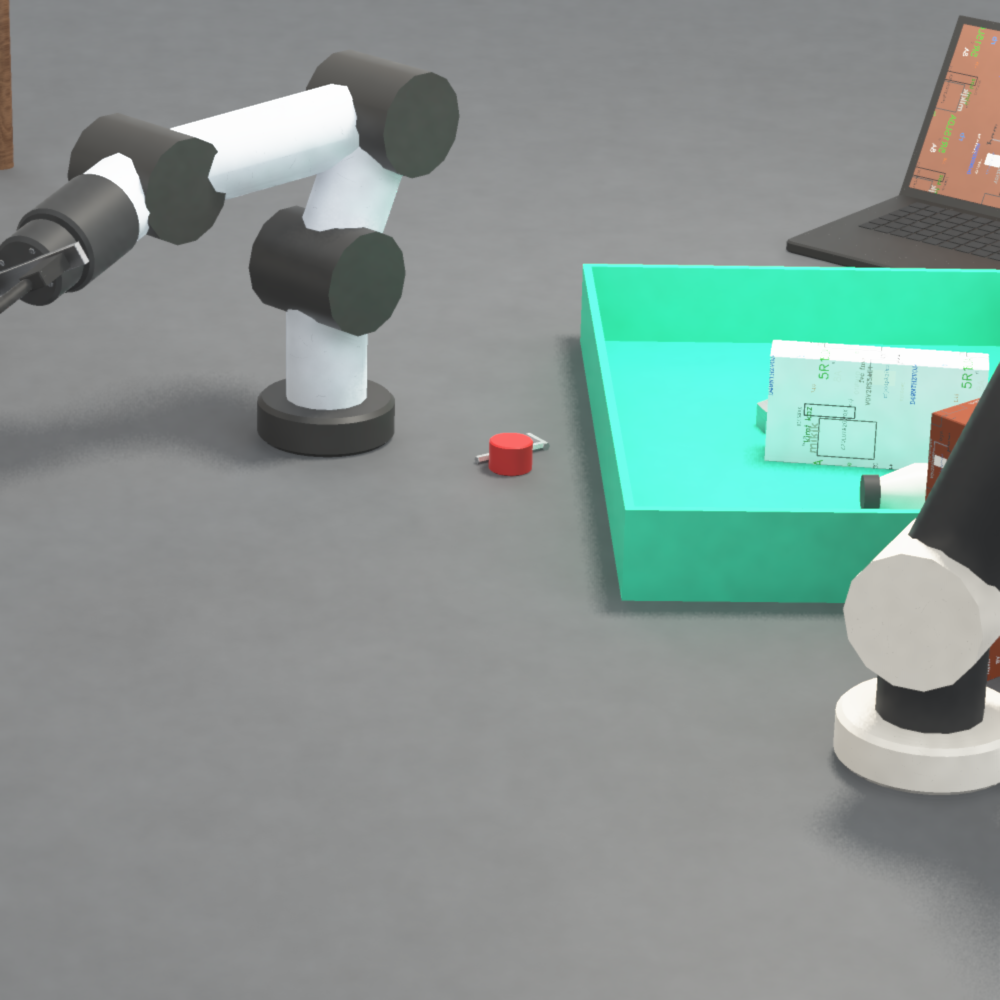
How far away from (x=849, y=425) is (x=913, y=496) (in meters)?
0.146

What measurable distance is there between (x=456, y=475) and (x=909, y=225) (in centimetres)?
82.7

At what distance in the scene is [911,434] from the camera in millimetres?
2923

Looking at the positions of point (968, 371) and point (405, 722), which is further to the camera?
point (968, 371)

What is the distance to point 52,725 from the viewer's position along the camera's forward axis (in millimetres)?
2446

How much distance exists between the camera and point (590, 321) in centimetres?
308.5

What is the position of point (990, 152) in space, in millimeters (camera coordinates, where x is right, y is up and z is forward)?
(506, 359, 3603)

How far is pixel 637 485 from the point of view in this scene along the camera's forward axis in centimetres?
289.0

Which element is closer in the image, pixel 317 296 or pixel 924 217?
pixel 317 296

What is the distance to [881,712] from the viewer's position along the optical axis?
240.9 centimetres

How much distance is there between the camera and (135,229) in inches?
110.20

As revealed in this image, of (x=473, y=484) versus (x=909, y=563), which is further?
(x=473, y=484)

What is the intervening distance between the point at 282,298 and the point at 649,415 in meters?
0.349

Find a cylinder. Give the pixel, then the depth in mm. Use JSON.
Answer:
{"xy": [510, 454], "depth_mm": 2901}

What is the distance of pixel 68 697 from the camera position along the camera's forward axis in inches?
97.99

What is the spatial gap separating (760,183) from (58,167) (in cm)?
74.6

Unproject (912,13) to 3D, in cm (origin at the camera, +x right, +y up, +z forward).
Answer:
(52.3, 61.7, 443.2)

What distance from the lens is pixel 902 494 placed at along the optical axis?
2.803 m
